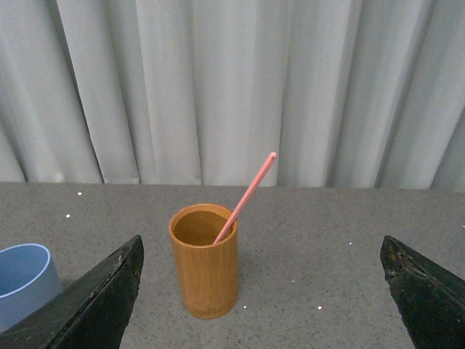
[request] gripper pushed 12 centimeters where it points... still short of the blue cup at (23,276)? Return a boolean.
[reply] True
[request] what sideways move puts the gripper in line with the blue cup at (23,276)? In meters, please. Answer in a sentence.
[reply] Lining my fingers up with the blue cup at (23,276) takes a sideways move of 0.271 meters to the left.
